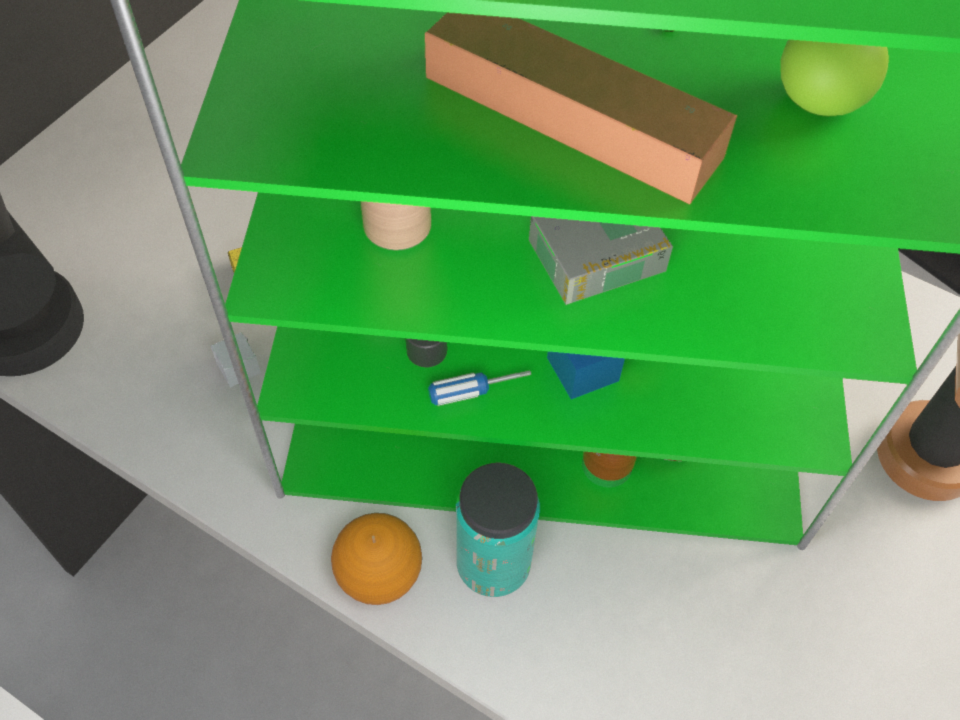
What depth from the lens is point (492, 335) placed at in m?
0.763

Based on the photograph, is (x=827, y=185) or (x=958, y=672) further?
(x=958, y=672)

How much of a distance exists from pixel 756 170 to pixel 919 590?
0.528 metres

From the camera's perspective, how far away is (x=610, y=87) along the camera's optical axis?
640 mm

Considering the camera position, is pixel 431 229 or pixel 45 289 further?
pixel 45 289

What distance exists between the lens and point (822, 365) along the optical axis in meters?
0.754

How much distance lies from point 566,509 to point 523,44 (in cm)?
49.7

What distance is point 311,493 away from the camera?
1.016m

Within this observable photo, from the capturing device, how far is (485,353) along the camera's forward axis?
93.2 centimetres

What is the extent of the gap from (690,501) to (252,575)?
1066 mm

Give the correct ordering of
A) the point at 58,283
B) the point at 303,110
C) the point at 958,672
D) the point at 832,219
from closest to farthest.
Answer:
the point at 832,219 → the point at 303,110 → the point at 958,672 → the point at 58,283

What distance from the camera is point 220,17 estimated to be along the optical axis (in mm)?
1415

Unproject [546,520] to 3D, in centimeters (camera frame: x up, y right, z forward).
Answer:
(-15.7, 6.5, 101.3)

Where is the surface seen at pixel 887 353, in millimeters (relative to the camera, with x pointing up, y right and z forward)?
(5, 300, 761)

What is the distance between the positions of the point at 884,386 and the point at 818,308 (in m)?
0.375

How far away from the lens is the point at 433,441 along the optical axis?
3.445 ft

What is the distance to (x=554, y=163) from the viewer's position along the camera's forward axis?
657 millimetres
